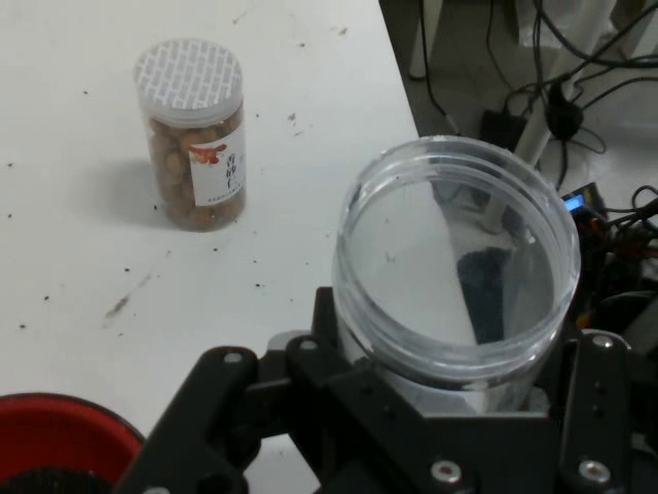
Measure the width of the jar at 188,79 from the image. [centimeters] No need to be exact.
6 cm
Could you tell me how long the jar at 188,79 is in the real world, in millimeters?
131 mm
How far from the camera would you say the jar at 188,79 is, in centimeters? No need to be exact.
37 cm
